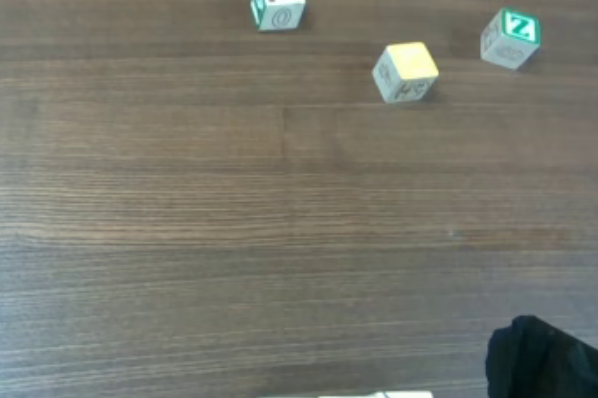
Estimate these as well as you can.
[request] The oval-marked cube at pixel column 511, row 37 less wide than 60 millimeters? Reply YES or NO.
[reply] YES.
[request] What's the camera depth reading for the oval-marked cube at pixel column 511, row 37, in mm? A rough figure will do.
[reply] It's roughly 423 millimeters from the lens.
